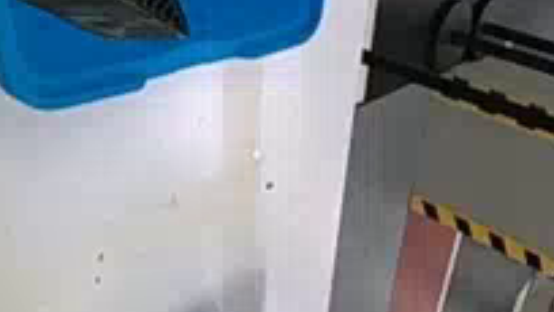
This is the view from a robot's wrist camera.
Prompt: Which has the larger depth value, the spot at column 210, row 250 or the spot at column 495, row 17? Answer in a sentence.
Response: Of the two, the spot at column 210, row 250 and the spot at column 495, row 17, the farther is the spot at column 495, row 17.

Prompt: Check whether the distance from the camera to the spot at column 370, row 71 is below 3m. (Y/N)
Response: Y

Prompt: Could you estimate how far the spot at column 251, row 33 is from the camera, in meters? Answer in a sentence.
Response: The camera is separated from the spot at column 251, row 33 by 0.43m.

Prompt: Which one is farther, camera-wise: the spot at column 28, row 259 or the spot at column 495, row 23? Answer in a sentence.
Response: As for the spot at column 28, row 259 and the spot at column 495, row 23, the farther away is the spot at column 495, row 23.

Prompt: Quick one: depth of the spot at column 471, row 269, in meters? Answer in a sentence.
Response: The distance between the lens and the spot at column 471, row 269 is 4.35m.

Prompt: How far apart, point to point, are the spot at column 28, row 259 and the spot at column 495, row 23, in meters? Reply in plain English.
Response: Straight-line distance, the spot at column 28, row 259 to the spot at column 495, row 23: 2.92m.

